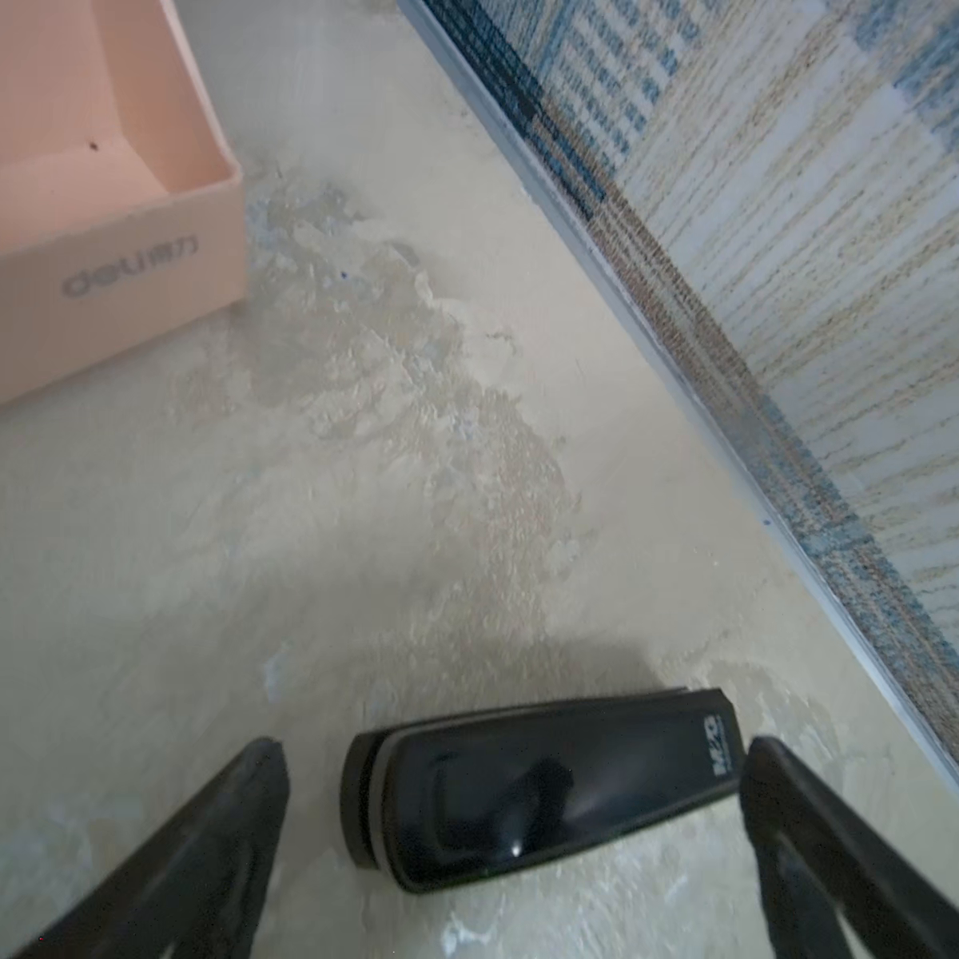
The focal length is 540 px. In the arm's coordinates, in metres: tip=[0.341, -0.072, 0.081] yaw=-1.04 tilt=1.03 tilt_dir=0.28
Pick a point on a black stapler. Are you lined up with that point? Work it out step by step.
Black stapler: pixel (539, 797)
Spot straight below the gripper: (476, 785)
Error right in the picture ≈ 0.015 m
Error up in the picture ≈ -0.002 m
Picture right, in the arm's axes = (cos(yaw), sin(yaw)) = (cos(-1.04), sin(-1.04)) = (0.506, -0.862)
Picture up, in the arm's axes = (-sin(yaw), cos(yaw)) = (0.862, 0.506)
Move = error right × picture right + error up × picture up = 0.015 × (0.506, -0.862) + (-0.002) × (0.862, 0.506) = (0.006, -0.014) m
New position = tip + move = (0.341, -0.072) + (0.006, -0.014) = (0.347, -0.086) m
Length of the move = √(0.006² + (-0.014)²) = 0.015 m
Lined up (within 0.02 m)? 0.015 < 0.02, so yes
